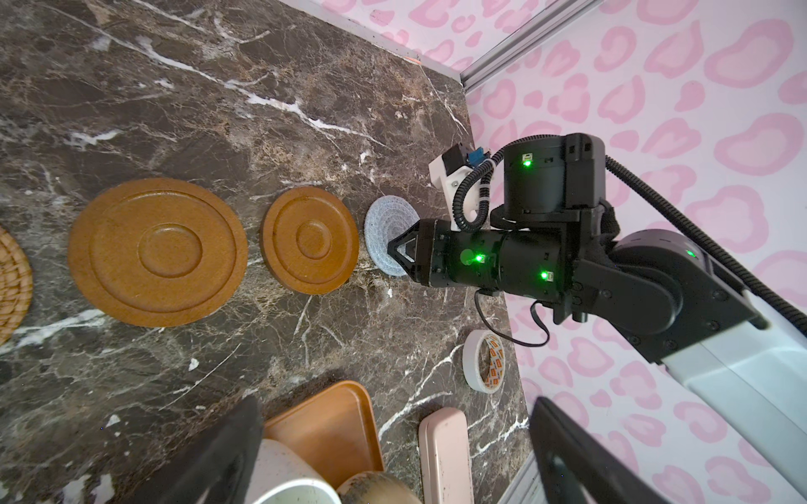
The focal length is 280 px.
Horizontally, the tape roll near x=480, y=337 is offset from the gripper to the right.
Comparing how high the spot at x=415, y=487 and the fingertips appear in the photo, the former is lower.
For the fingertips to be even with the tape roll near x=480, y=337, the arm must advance 0.289 meters.
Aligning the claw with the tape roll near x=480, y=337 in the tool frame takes 0.146 meters right and 0.235 meters down.
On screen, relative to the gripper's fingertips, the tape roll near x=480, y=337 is higher.
